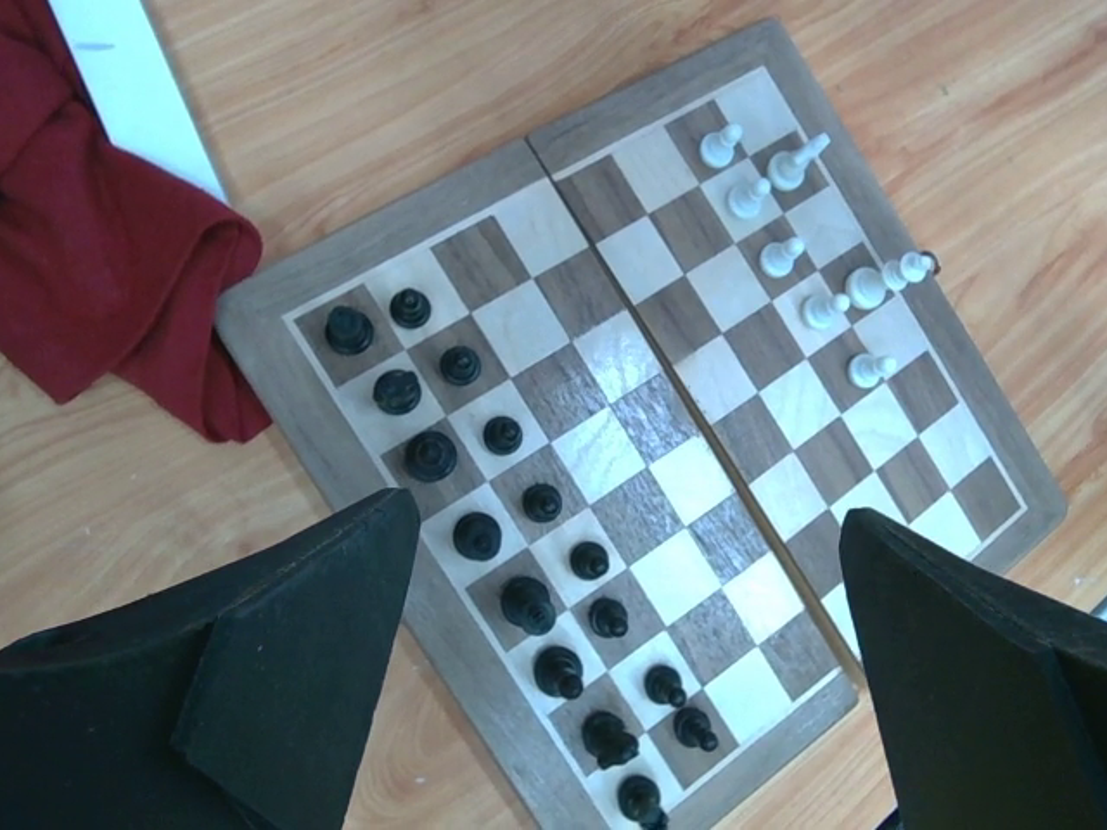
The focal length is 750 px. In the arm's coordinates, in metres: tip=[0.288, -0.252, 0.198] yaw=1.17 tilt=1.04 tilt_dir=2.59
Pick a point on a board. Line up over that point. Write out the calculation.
Board: pixel (476, 242)
Where the gripper would land: (529, 522)
Gap right in the picture ≈ -0.027 m
Gap up in the picture ≈ 0.111 m
Picture right, in the arm's axes = (cos(yaw), sin(yaw)) = (cos(1.17), sin(1.17)) = (0.390, 0.921)
Picture up, in the arm's axes = (-sin(yaw), cos(yaw)) = (-0.921, 0.390)
Move = gap right · picture right + gap up · picture up = -0.027 · (0.390, 0.921) + 0.111 · (-0.921, 0.390) = (-0.113, 0.018) m
Goal = tip + move = (0.288, -0.252) + (-0.113, 0.018) = (0.175, -0.234) m
Distance to move = √((-0.113)² + 0.018²) = 0.114 m
Lined up before moving (within 0.02 m)? 0.114 ≥ 0.02, so no
